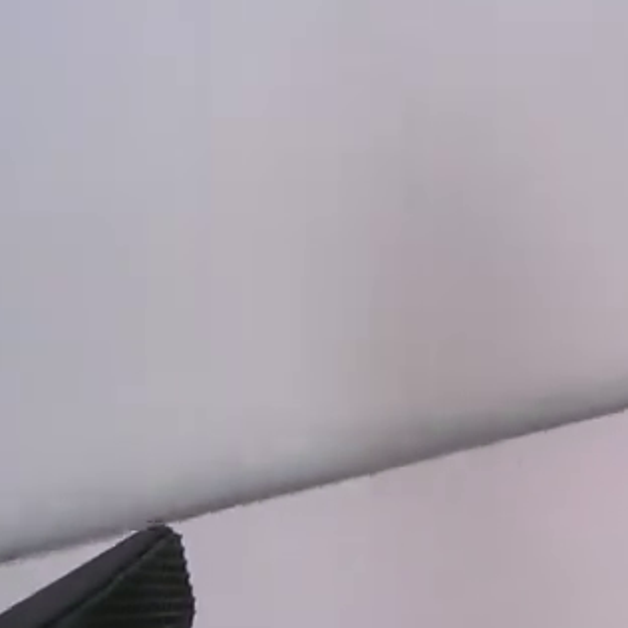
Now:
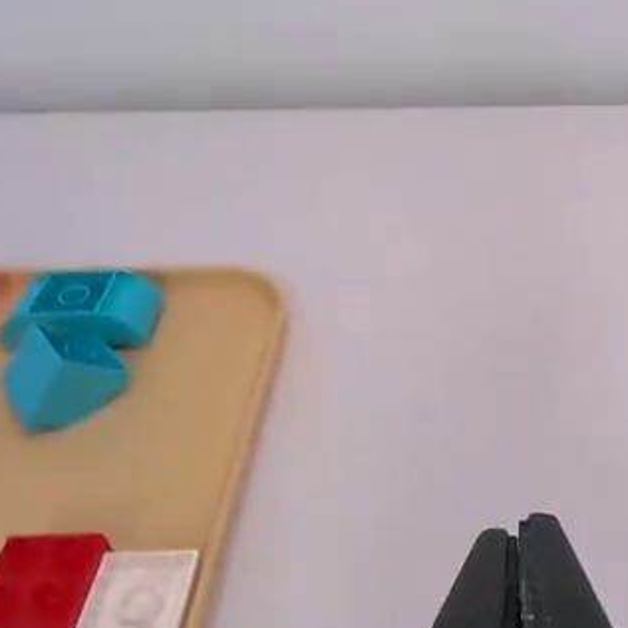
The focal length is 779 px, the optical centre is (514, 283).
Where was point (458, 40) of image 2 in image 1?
[372, 409]
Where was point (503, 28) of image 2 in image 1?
[415, 391]
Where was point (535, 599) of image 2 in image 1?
on the gripper
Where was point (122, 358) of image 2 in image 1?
out of view
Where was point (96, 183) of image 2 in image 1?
out of view
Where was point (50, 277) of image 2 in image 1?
out of view
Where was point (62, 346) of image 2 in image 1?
out of view
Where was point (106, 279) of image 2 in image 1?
out of view
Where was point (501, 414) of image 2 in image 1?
out of view
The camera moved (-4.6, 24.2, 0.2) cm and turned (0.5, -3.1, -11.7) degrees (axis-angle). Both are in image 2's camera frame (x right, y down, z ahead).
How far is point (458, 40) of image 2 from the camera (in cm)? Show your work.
In image 1: (372, 409)
Lens distortion: small
Corrected for the turn = (372, 409) rotated by (-0.5, 3.1, 11.7) degrees = (392, 388)
Parallax in y = 388 - 40 = 348 px
Pixels from centre = 388 - 283 = 105 px
Depth = (focal length · move down - pixels from centre · move ahead) / parallax = (779 · 24.2 - 105 · 0.2) / 348 = (18851.8 - 21) / 348 = 18830.8 / 348 = 54.1 cm
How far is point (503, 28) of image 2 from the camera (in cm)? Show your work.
In image 1: (415, 391)
Lens distortion: small
Corrected for the turn = (415, 391) rotated by (-0.5, 3.1, 11.7) degrees = (437, 379)
Parallax in y = 379 - 28 = 351 px
Pixels from centre = 379 - 283 = 96 px
Depth = (focal length · move down - pixels from centre · move ahead) / parallax = (779 · 24.2 - 96 · 0.2) / 351 = (18851.8 - 19.2) / 351 = 18832.6 / 351 = 53.7 cm
